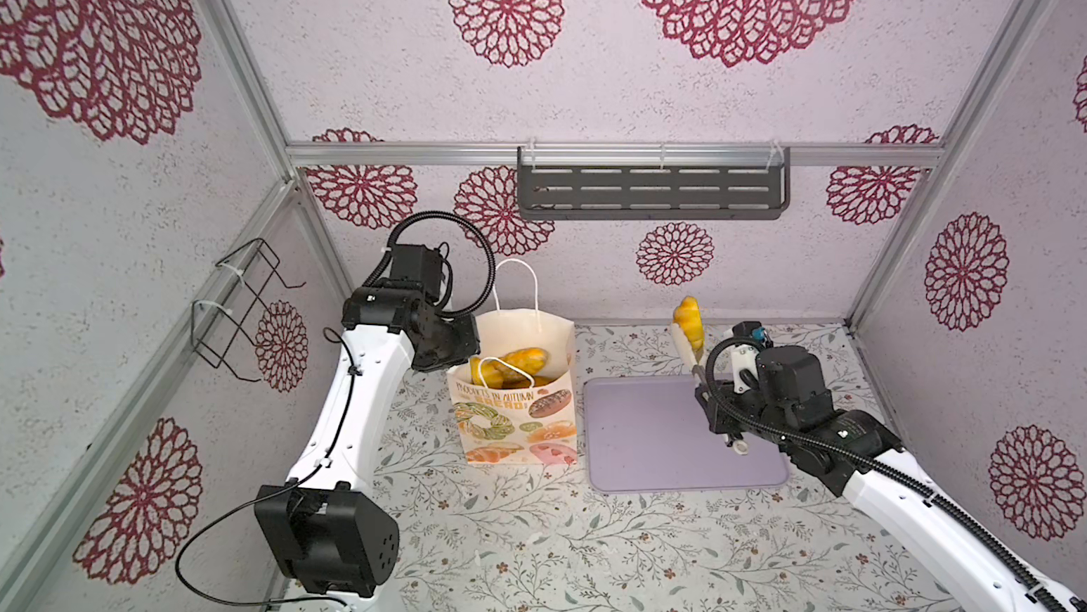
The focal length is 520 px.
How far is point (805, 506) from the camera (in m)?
0.948
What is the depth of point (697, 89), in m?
0.880
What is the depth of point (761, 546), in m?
0.902
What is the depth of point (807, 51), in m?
0.833
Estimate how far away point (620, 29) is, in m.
0.809
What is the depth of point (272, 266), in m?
0.868
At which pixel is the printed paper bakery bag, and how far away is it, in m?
(498, 423), 0.871 m
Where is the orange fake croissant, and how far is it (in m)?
(530, 358), 0.923 m
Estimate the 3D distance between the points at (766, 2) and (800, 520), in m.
0.836
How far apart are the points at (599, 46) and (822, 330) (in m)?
0.791
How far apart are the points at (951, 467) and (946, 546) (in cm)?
63.1
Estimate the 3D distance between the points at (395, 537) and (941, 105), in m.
1.089
